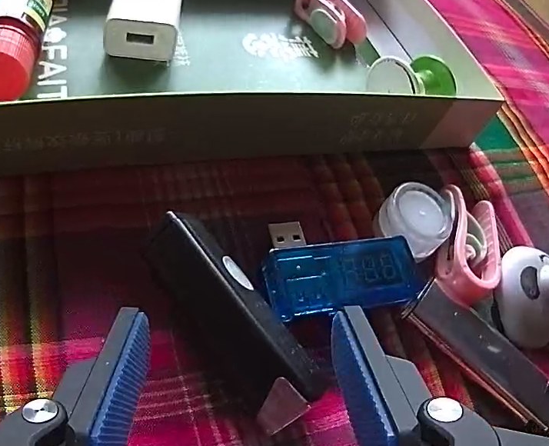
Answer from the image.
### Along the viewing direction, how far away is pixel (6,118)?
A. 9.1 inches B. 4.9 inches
B

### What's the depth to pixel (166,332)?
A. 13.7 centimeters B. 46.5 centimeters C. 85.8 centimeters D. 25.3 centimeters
A

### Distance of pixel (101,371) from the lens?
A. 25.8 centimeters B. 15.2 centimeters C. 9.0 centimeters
C

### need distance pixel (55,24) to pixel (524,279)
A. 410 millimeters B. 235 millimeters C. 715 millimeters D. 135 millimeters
B

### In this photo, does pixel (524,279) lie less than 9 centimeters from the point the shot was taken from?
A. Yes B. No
B

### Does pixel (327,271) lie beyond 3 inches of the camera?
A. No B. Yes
B

